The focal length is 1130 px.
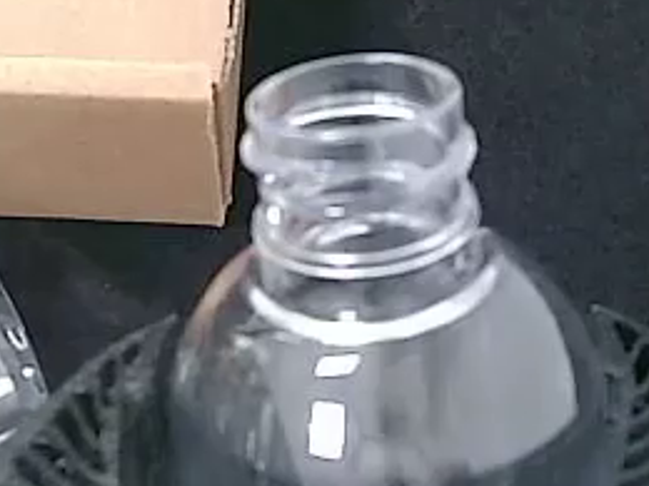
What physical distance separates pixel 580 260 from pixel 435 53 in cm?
5.5

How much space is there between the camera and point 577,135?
23.5 centimetres

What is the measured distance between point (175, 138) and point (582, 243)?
8.6cm

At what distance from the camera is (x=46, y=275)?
0.222 m

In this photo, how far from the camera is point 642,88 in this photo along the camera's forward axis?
9.41 inches

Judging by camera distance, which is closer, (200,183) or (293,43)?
(200,183)

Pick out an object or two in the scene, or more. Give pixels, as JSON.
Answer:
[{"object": "clear bottle", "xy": [363, 377]}]

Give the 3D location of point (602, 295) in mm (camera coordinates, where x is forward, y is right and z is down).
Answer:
(221, 55, 10)

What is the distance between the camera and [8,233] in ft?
0.739

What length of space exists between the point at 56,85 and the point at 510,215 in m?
0.095

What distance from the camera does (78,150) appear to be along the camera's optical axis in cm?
19.7

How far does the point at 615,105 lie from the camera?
9.35 inches

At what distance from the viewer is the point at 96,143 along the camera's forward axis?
194 millimetres

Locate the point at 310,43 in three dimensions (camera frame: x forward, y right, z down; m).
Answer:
(0.243, -0.003, -0.043)

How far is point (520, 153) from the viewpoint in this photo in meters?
0.233

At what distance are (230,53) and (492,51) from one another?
0.077 meters
